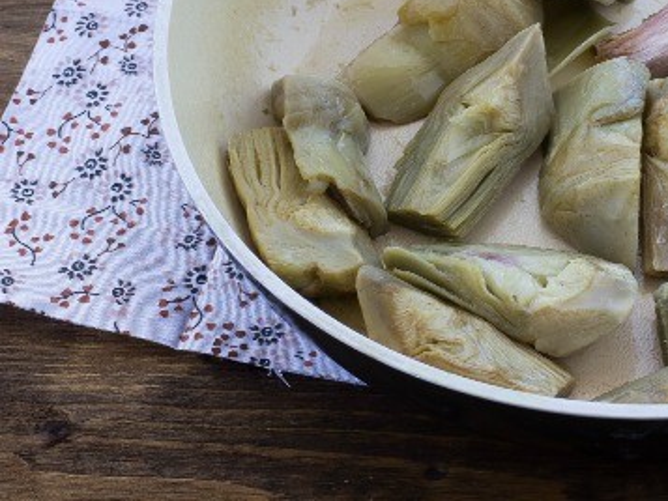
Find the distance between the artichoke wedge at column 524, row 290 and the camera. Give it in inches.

21.3in

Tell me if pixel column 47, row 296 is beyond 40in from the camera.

No

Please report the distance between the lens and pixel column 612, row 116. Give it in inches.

22.8in

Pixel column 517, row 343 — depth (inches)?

21.4in

